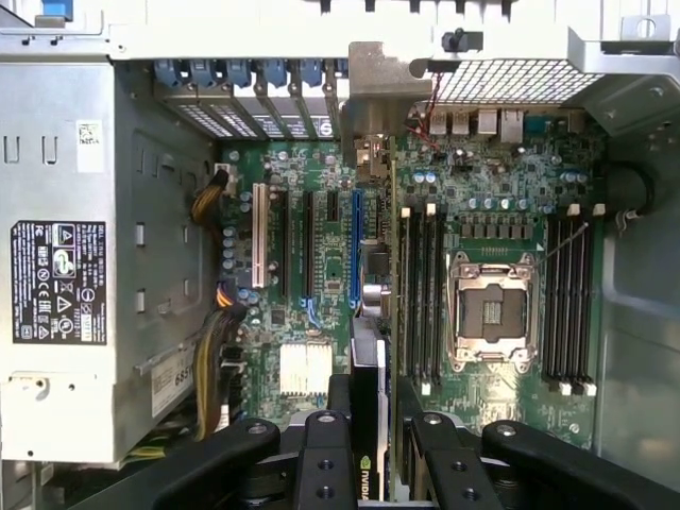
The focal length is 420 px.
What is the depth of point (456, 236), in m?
0.351
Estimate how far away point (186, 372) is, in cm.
31.2
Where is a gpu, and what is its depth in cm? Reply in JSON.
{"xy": [369, 362], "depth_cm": 13.7}
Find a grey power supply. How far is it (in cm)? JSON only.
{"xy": [97, 267], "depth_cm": 21.5}
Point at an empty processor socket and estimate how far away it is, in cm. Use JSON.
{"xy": [496, 310], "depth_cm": 35.2}
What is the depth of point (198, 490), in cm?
8.7
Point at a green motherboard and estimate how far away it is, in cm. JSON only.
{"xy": [468, 213], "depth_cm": 34.9}
